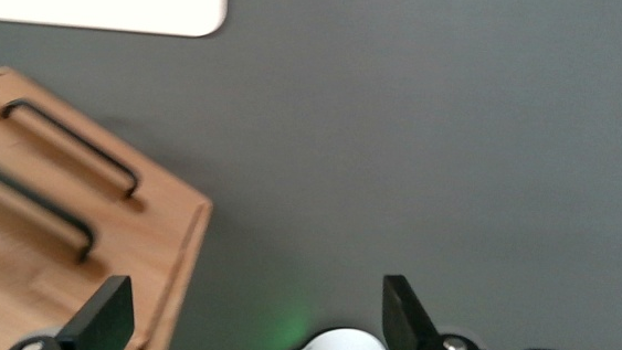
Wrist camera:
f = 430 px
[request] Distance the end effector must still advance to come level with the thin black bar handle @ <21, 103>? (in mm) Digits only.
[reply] 327
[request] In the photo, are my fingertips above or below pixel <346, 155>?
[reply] below
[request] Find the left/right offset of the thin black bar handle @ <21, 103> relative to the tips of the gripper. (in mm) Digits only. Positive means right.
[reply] -282
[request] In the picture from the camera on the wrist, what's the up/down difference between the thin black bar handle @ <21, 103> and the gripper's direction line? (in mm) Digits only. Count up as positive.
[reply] 50
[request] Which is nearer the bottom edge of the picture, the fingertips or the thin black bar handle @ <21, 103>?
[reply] the fingertips
